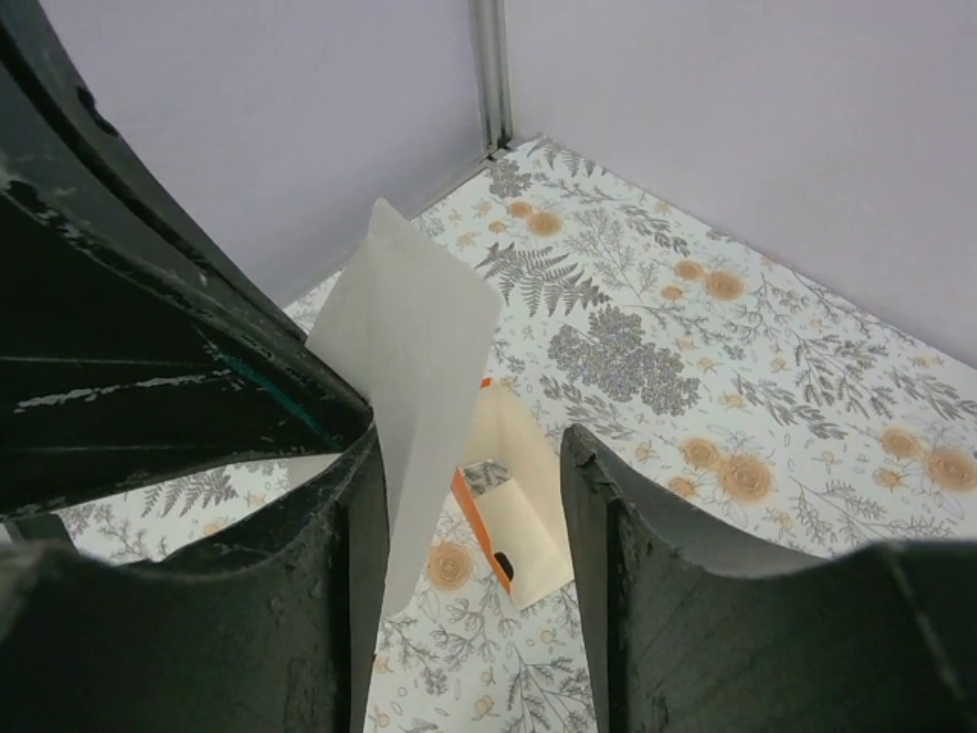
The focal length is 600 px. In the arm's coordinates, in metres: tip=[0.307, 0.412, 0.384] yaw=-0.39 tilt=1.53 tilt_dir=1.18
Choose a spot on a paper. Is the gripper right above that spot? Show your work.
Paper: at (405, 324)
Spot straight below the gripper: (477, 439)
Error right in the image ≈ -0.012 m
Error up in the image ≈ 0.010 m
Image right, in the arm's axes = (cos(yaw), sin(yaw)) = (cos(-0.39), sin(-0.39)) = (0.925, -0.380)
Image up, in the arm's axes = (-sin(yaw), cos(yaw)) = (0.380, 0.925)
Move = error right * image right + error up * image up = -0.012 * (0.925, -0.380) + 0.010 * (0.380, 0.925) = (-0.007, 0.014) m
Target = tip + move = (0.307, 0.412) + (-0.007, 0.014) = (0.300, 0.426) m
Distance to move = sqrt((-0.007)^2 + 0.014^2) = 0.016 m
Lined up (within 0.02 m)? 0.016 < 0.02, so yes
